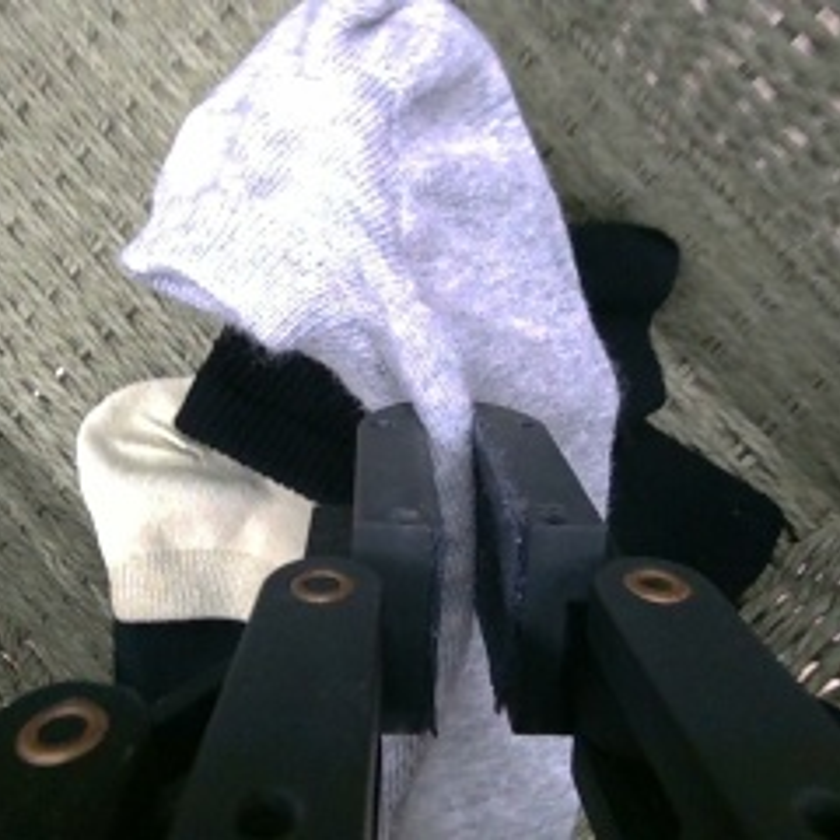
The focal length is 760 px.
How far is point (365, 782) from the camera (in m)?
0.049
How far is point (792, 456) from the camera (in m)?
0.220
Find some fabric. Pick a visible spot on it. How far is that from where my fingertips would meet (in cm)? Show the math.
Where the fingertips would meet: at (436, 464), depth ≈ 11.2 cm
Fabric: at (201, 523), depth ≈ 20.4 cm
Ahead = object depth - fingertip depth = 20.4 - 11.2 = 9.2 cm
Right of the fingertips ≈ -5.6 cm
Down from the fingertips ≈ 2.1 cm
Straight-line distance = √(ahead² + right² + down²) = √(9.2² + (-5.6)² + 2.1²) = 11.0 cm
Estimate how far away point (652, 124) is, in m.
0.225
